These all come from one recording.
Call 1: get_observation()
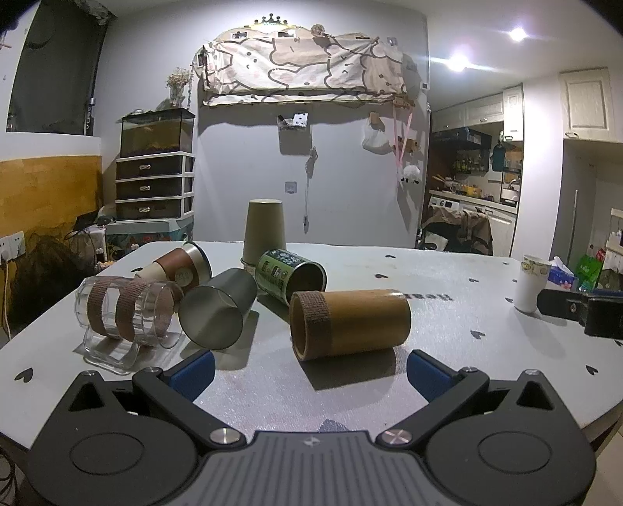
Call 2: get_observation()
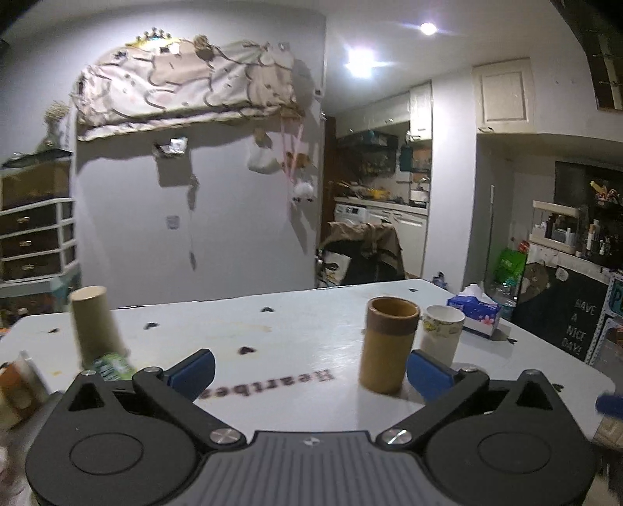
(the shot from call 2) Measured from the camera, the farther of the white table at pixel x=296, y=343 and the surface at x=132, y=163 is the surface at x=132, y=163.
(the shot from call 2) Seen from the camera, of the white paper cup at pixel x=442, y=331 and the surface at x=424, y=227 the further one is the surface at x=424, y=227.
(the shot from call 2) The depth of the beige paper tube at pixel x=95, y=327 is 29.6 centimeters.
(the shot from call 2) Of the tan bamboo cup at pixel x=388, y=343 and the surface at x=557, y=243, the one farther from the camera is the surface at x=557, y=243.
